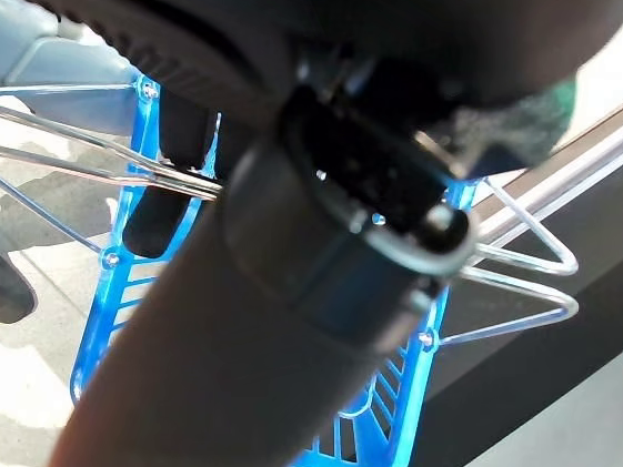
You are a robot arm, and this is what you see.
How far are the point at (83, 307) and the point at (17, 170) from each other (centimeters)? Best guess: 18.7cm.
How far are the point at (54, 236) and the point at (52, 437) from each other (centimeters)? Best guess: 29.8cm.
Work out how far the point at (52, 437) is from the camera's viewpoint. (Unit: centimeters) About 45.2cm.
